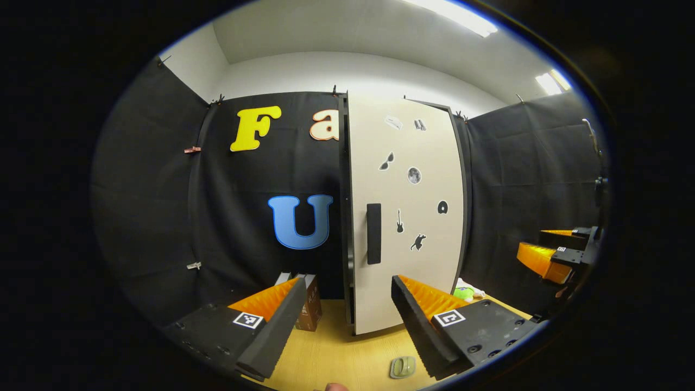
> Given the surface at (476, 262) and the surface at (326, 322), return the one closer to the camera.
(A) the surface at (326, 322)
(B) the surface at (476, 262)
(A) the surface at (326, 322)
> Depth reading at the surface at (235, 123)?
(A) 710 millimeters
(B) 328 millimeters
(A) 710 millimeters
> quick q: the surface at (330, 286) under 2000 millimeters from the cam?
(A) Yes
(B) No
(A) Yes
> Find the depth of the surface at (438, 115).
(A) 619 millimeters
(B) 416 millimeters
(B) 416 millimeters
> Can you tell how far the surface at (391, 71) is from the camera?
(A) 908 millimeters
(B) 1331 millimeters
(A) 908 millimeters
